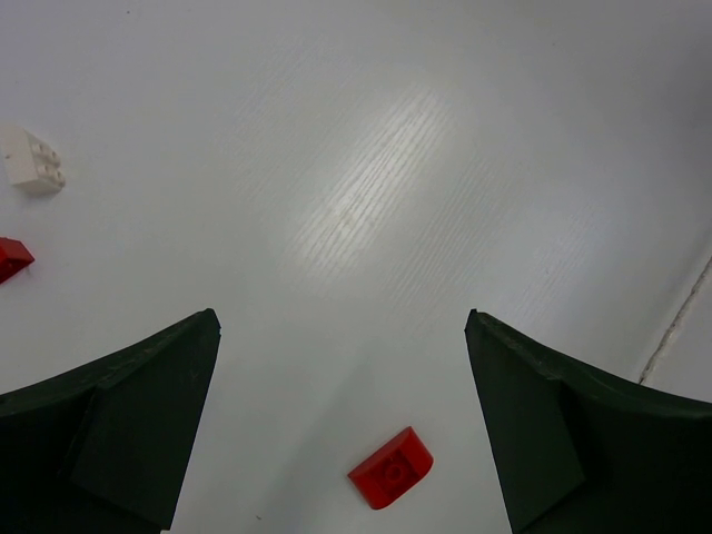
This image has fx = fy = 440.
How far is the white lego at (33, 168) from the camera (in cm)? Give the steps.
Real size: about 4.8 cm
Opposite edges: (24, 128), (40, 195)
Size in the image = sqrt((40 - 24)^2 + (195 - 128)^2) = 69 px
Depth = focal length * real size / size in the image = 440 * 4.8 / 69 = 30.6 cm
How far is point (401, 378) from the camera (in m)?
0.35
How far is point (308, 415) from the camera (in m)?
0.34
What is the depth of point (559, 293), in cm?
37.6
